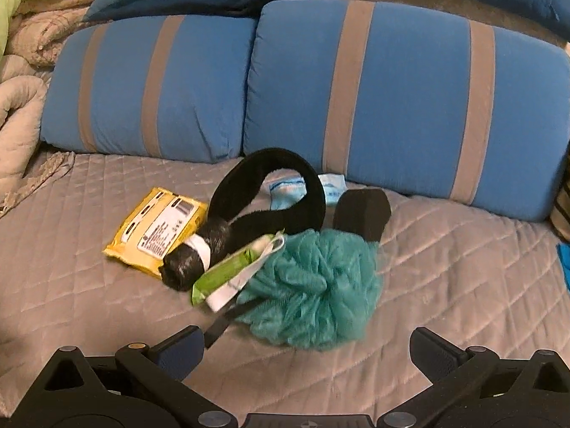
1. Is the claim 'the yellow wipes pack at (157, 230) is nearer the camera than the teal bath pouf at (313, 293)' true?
no
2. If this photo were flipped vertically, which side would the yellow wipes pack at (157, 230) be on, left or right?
left
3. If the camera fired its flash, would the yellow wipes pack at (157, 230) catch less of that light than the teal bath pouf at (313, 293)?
yes
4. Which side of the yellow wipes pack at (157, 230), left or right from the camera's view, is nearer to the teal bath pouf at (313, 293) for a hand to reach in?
right
